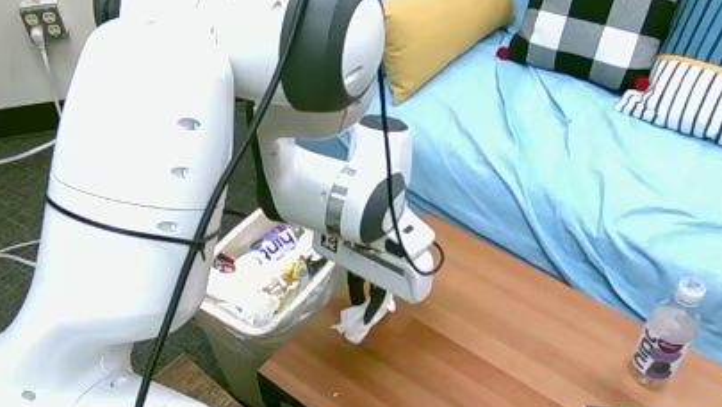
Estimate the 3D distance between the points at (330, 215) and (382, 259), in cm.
17.7
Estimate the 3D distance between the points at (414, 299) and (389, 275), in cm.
4.9
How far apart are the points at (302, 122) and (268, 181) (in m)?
0.185
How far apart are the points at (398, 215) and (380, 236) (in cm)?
4.2
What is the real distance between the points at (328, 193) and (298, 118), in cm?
18.5
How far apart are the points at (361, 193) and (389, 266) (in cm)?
19.3
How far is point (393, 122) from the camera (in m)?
0.903
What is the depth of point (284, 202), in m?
0.864
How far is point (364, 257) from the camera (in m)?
1.024
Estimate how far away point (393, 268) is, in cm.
100.0
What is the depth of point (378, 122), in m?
0.895
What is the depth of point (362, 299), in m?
1.095
